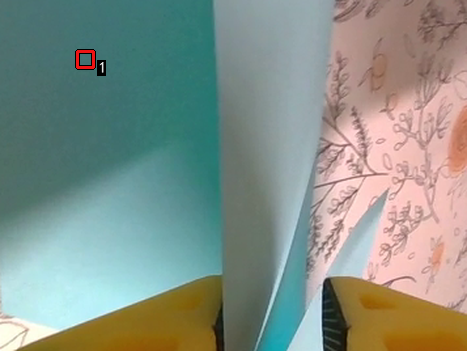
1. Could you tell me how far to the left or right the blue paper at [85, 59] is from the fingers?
3.8 cm to the left
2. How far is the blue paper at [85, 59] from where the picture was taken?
9.8 cm
